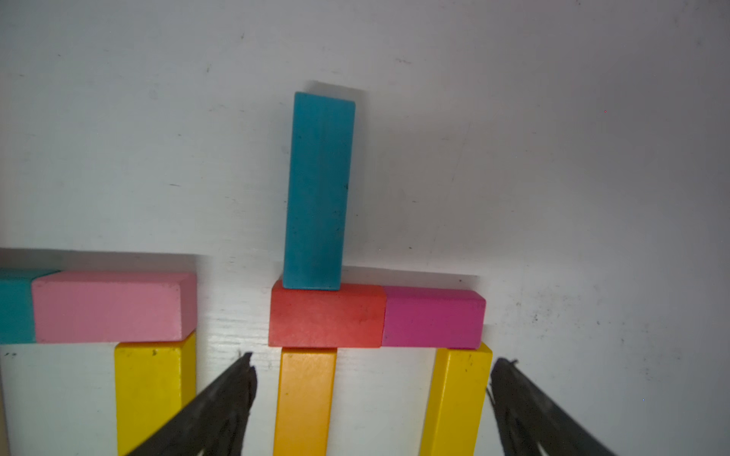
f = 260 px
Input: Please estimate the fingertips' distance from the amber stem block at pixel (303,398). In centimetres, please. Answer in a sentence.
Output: That's about 6.4 centimetres.
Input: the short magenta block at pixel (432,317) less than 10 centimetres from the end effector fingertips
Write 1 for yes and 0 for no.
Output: 1
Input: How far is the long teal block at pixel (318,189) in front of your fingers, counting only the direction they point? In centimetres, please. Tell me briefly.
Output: Approx. 5.7 centimetres.
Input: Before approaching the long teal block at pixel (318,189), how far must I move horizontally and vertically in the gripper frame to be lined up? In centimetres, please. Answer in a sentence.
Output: Move the gripper 2.3 centimetres to the left and 4.7 centimetres up.
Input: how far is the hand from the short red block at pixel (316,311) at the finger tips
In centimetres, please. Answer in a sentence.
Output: I'd put it at 4.6 centimetres.
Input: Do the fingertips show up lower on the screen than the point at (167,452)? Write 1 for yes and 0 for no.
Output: 0.
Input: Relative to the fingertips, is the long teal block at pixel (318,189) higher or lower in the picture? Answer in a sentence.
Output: In the picture, the long teal block at pixel (318,189) appears higher than the fingertips.
